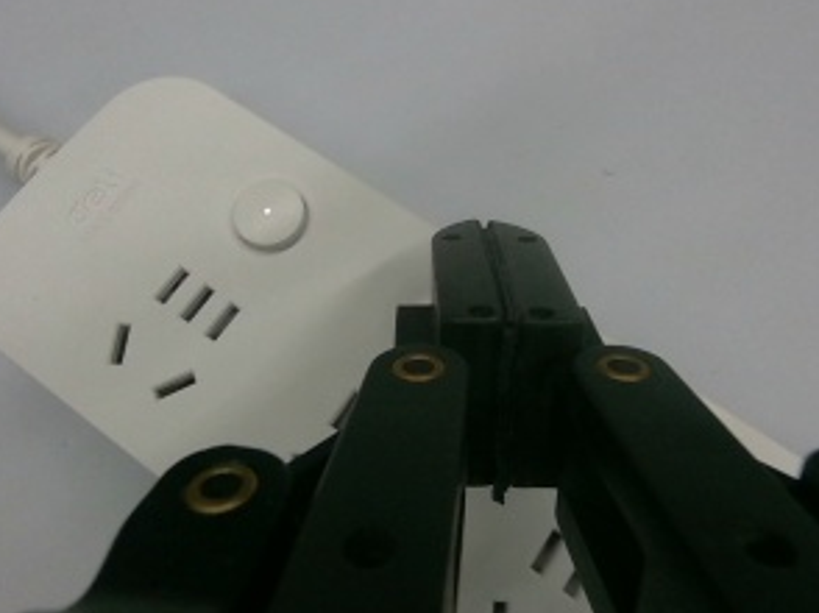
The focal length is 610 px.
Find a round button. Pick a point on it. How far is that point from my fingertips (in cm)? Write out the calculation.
Where the fingertips would meet: pixel (467, 275), depth ≈ 10.8 cm
Round button: pixel (268, 213), depth ≈ 11.9 cm
Forward = object depth - fingertip depth = 11.9 - 10.8 = 1.1 cm
Right of the fingertips ≈ -3.8 cm
Down from the fingertips ≈ -1.3 cm
Total distance = √(forward² + right² + down²) = √(1.1² + (-3.8)² + (-1.3)²) = 4.2 cm
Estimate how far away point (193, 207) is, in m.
0.121
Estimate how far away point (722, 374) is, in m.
0.144
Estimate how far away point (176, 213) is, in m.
0.121
